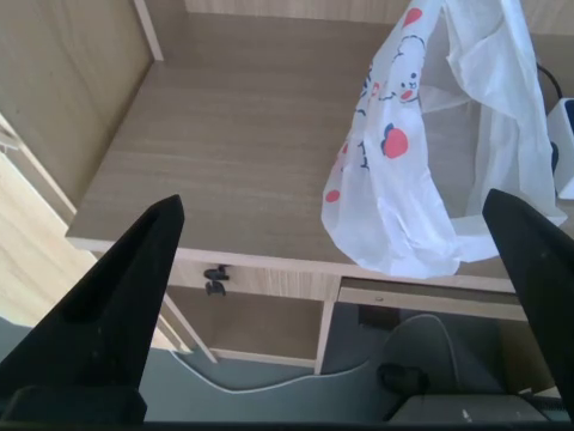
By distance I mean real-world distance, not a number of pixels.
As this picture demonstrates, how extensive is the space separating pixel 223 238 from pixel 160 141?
0.602ft

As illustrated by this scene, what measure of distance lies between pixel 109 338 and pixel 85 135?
0.509 m

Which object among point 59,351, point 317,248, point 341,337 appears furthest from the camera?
point 341,337

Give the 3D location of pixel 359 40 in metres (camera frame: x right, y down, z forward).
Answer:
(0.123, -0.298, 0.682)

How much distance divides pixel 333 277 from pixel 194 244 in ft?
0.581

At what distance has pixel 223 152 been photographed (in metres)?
0.532

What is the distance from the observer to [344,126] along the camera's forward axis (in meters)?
0.562

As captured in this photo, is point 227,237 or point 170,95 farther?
point 170,95

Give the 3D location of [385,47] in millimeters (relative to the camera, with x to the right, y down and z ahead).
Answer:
(102, -173, 413)

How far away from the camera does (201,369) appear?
1.081 metres

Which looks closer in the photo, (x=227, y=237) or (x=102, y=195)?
(x=227, y=237)

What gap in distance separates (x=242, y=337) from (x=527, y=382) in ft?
2.311

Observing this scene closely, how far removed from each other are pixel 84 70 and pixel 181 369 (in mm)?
838

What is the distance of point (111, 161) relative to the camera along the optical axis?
52.4 centimetres

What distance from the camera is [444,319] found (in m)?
1.131

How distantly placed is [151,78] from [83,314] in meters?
0.609

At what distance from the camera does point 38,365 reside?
7.1 cm

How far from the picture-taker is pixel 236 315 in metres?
1.026

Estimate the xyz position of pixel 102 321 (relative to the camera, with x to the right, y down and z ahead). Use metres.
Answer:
(-0.038, 0.022, 0.081)

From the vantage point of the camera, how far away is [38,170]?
0.460 m

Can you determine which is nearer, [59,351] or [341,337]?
[59,351]

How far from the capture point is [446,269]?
1.243ft

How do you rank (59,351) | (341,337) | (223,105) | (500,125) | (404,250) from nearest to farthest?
(59,351) → (404,250) → (500,125) → (223,105) → (341,337)
